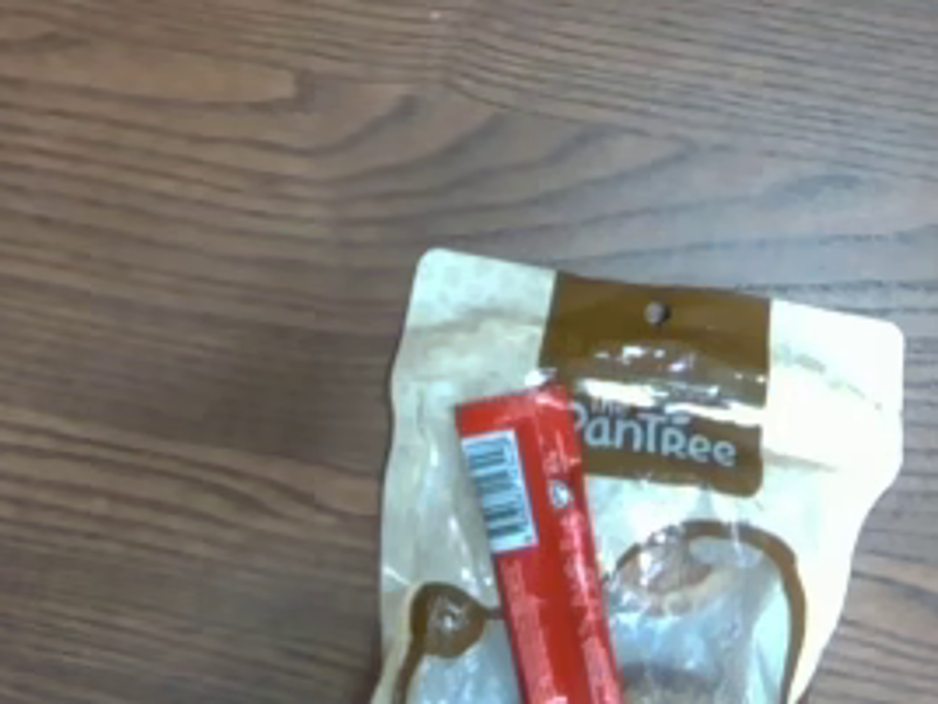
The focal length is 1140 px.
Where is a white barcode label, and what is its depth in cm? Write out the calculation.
Position in the image: (488, 450)
Edge pixels: (487, 436), (515, 548)
Apparent size = sqrt((515 - 487)^2 + (548 - 436)^2) = 115 px
True size ≈ 3.2 cm
Distance = focal length * true size / apparent size = 1140 * 3.2 / 115 = 31.7 cm
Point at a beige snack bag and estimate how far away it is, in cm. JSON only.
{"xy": [736, 390], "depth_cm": 34.6}
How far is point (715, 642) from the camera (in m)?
0.328
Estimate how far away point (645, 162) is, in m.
0.375
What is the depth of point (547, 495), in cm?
32.2
